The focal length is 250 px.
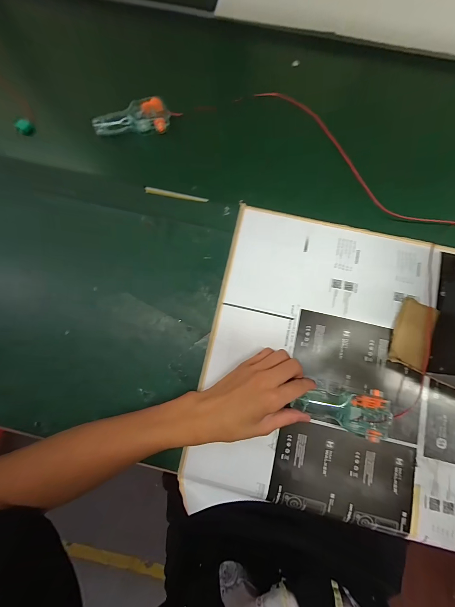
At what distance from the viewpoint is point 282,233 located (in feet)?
1.257

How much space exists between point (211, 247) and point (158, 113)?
10.19 inches

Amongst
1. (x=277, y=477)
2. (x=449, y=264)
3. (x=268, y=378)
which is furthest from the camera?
(x=449, y=264)

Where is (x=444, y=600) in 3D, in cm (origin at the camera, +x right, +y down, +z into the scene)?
(43.5, 59.5, 49.7)

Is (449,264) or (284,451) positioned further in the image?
(449,264)

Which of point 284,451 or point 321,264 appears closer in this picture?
point 284,451

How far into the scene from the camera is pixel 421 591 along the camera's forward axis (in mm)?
537

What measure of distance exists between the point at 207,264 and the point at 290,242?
13.3 cm

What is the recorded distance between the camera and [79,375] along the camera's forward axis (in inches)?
14.78

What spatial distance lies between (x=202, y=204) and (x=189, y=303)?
160mm

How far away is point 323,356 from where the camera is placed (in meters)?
0.351

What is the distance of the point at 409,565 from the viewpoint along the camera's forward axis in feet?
1.853

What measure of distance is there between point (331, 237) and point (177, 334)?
10.82 inches

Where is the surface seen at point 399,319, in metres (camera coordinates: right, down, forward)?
(0.246, 0.022, 0.356)

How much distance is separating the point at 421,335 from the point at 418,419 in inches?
4.46

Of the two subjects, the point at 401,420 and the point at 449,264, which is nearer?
the point at 401,420

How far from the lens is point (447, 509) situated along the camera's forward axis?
1.029ft

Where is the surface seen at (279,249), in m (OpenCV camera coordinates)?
(0.079, -0.083, 0.382)

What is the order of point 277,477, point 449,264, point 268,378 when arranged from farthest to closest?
point 449,264 → point 277,477 → point 268,378

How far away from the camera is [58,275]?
0.423 metres

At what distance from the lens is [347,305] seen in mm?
362

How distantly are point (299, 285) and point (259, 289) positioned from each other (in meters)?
0.062

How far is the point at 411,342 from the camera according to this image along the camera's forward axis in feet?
1.128
